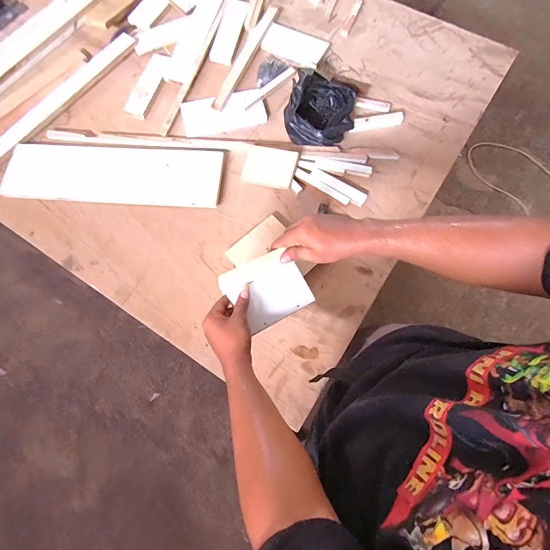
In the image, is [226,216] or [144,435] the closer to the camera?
[226,216]

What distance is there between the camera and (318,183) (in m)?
0.826

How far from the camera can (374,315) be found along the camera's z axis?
58.95 inches

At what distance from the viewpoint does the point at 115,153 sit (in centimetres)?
86.1

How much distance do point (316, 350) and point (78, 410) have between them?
1.060m

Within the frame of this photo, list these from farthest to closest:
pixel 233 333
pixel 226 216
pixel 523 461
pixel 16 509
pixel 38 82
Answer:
pixel 16 509 → pixel 38 82 → pixel 226 216 → pixel 233 333 → pixel 523 461

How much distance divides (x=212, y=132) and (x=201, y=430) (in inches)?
41.86

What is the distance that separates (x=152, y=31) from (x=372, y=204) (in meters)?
0.806

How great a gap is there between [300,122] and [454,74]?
18.11 inches

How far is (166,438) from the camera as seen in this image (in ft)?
4.255

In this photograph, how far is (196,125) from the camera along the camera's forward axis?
0.886 meters

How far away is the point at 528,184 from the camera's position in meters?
1.581

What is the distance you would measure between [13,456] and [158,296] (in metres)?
0.995

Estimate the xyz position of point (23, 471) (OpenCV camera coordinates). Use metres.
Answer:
(-0.874, 0.682, 1.185)

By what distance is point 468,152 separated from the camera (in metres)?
1.630

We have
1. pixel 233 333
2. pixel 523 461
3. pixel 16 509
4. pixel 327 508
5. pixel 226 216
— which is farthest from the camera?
pixel 16 509

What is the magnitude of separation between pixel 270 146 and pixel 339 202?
232mm

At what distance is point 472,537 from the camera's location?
0.220 m

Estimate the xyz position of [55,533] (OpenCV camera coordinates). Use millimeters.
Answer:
(-737, 868, 1145)

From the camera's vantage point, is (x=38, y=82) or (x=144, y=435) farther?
(x=144, y=435)

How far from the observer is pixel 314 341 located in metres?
0.727

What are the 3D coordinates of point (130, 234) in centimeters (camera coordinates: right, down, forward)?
(-34.0, -9.6, 80.2)

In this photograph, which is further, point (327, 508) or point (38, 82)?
point (38, 82)
